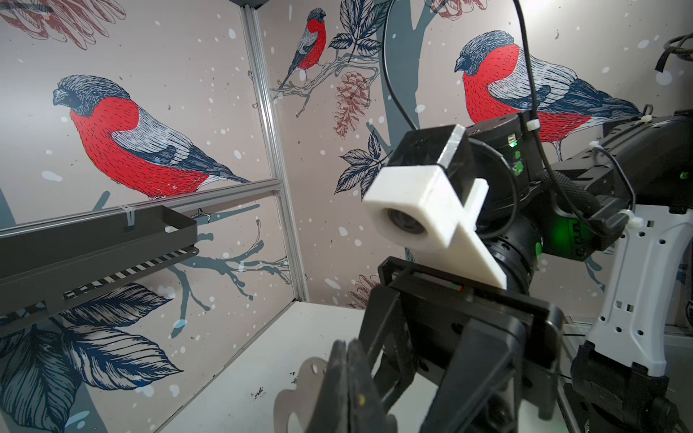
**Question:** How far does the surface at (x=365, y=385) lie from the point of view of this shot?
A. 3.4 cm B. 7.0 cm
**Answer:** B. 7.0 cm

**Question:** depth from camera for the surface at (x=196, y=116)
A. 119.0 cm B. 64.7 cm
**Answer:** B. 64.7 cm

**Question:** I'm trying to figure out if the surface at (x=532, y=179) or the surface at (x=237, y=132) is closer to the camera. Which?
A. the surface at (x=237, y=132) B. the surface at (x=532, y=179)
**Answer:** B. the surface at (x=532, y=179)

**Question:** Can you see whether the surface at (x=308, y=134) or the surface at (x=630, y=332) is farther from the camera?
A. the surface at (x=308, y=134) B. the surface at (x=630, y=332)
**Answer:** A. the surface at (x=308, y=134)

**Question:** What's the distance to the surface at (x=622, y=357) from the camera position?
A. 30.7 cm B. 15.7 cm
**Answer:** A. 30.7 cm

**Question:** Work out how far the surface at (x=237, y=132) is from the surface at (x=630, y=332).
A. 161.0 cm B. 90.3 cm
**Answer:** B. 90.3 cm

